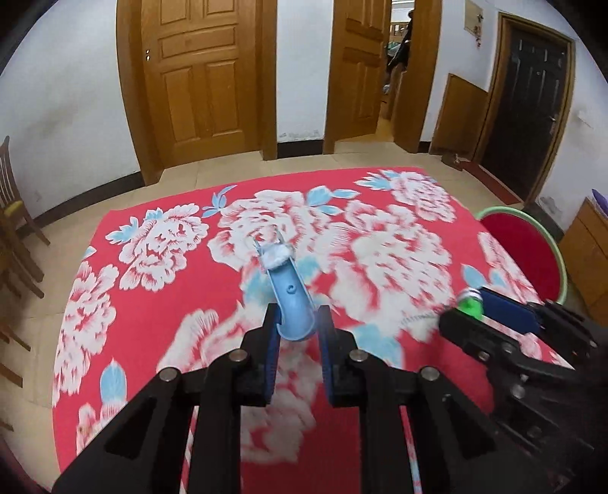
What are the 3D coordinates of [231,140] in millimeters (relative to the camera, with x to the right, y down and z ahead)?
(-514, -827, 1534)

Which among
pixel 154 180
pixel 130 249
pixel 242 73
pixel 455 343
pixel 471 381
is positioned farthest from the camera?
pixel 154 180

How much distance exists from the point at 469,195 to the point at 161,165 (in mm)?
2374

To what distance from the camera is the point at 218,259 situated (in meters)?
0.21

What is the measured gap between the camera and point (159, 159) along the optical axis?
4.607ft

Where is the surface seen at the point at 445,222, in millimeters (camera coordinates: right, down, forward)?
(189, -38, 264)

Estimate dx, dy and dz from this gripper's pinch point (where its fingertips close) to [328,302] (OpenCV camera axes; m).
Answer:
(0.021, 0.005, 0.052)

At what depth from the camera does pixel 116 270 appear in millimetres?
193

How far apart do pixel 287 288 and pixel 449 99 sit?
7.763ft

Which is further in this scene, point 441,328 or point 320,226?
point 320,226

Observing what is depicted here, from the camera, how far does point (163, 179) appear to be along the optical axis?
1396 mm

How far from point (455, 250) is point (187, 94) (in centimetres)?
171.2

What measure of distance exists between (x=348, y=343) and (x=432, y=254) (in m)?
0.19

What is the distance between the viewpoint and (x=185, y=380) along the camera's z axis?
0.07 metres

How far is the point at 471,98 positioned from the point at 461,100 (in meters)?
0.15

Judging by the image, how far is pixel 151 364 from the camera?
0.13 metres

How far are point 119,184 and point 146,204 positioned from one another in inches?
59.27

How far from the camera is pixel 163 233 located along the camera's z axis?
9.23 inches

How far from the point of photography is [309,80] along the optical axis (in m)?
1.21

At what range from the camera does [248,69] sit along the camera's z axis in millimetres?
1178

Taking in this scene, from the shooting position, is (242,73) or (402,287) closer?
(402,287)

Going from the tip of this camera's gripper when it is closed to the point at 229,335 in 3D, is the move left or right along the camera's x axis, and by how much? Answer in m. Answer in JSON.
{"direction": "left", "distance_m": 0.053}

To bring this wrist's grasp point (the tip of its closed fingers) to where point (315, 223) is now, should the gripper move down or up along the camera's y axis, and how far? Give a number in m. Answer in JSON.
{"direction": "up", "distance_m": 0.065}

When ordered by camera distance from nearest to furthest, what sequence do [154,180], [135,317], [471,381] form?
[471,381] < [135,317] < [154,180]

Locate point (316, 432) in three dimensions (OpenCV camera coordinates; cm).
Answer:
(0.9, 11.3, 11.3)

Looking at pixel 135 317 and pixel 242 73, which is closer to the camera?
pixel 135 317

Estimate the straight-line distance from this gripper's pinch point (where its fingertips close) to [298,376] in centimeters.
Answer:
5.0
